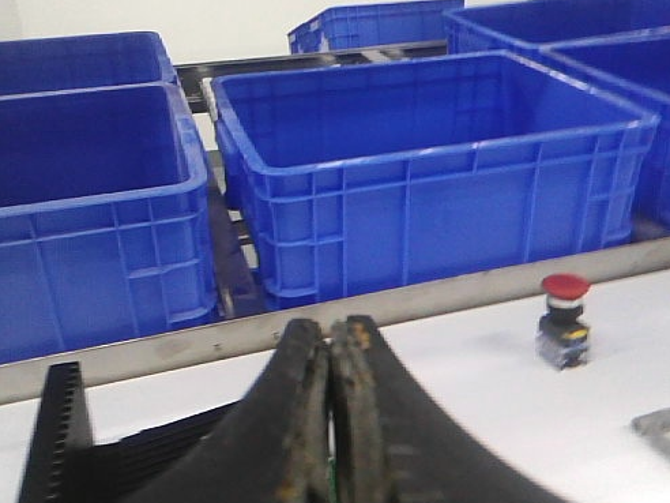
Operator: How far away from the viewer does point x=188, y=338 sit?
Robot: 25.0 in.
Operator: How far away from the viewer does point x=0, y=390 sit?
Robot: 23.6 in.
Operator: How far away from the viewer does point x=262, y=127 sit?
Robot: 34.5 in.
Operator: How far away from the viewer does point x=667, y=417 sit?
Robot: 20.1 in.
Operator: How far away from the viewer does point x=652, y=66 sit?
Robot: 40.2 in.
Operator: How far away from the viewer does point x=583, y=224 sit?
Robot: 28.4 in.
